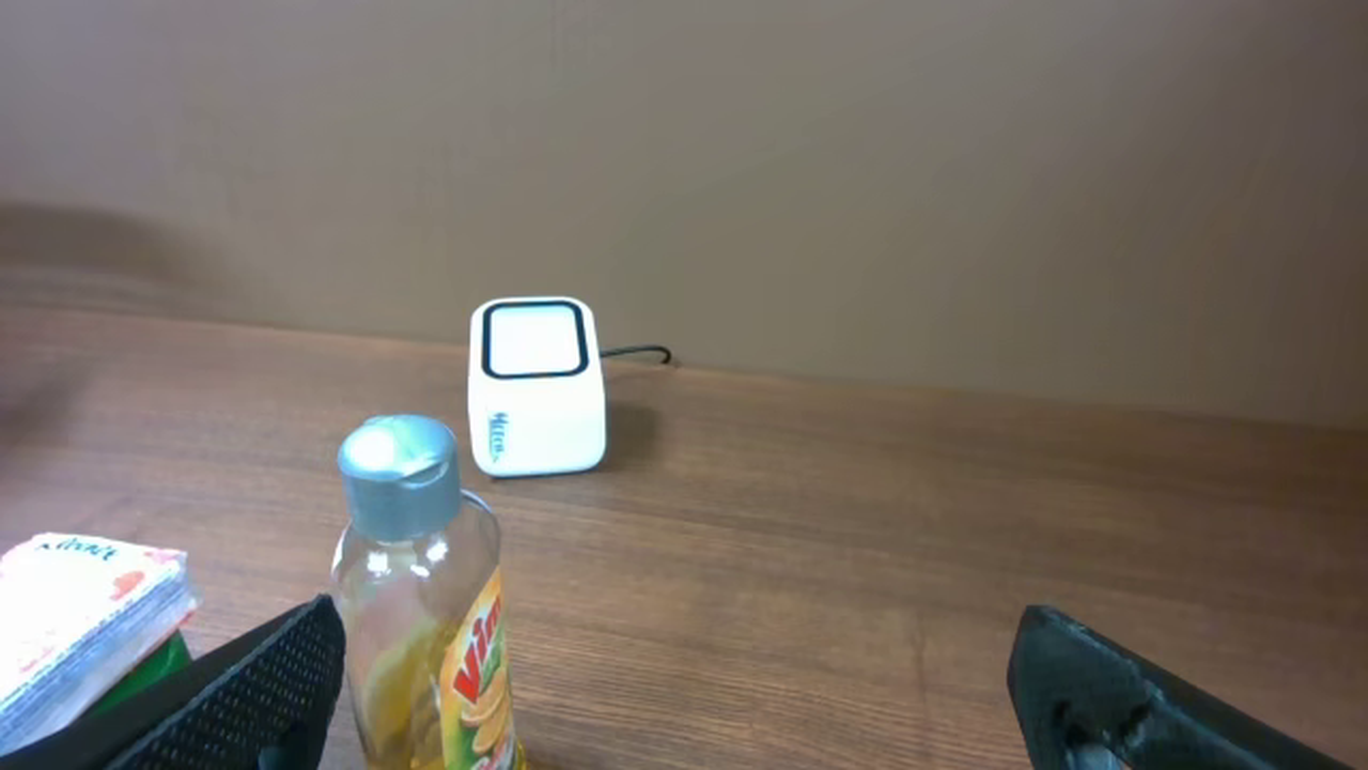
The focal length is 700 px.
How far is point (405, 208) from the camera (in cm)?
62.7
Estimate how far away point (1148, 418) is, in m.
0.578
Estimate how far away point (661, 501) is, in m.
0.451
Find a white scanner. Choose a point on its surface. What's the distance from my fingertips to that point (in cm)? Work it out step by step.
Where the fingertips would meet: pixel (675, 638), depth ≈ 9.5 cm
White scanner: pixel (539, 405), depth ≈ 45.3 cm
Forward = object depth − fingertip depth = 45.3 − 9.5 = 35.8 cm
Right of the fingertips ≈ -8.9 cm
Down from the fingertips ≈ -2.1 cm
Straight-line distance = √(forward² + right² + down²) = √(35.8² + (-8.9)² + (-2.1)²) = 36.9 cm
